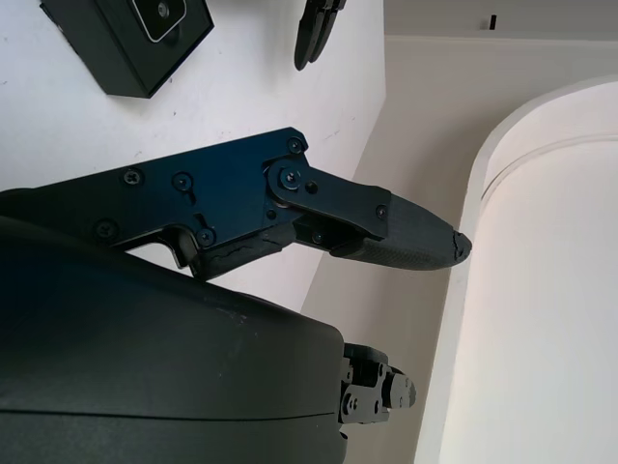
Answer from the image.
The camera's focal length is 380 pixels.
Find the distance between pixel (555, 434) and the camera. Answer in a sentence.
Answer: I'd estimate 798 mm.
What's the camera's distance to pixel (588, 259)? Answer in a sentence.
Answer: The camera is 975 mm from pixel (588, 259).
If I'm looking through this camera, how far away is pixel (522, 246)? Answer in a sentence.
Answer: The depth is 1060 mm.
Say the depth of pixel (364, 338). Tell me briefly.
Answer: Roughly 1092 mm.
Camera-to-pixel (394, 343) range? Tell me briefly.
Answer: Looks like 1071 mm.
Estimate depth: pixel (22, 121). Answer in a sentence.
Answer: It's roughly 209 mm from the lens.
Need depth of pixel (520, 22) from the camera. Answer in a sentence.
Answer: That's 1539 mm.
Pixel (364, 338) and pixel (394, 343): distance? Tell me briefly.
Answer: Roughly 85 mm.
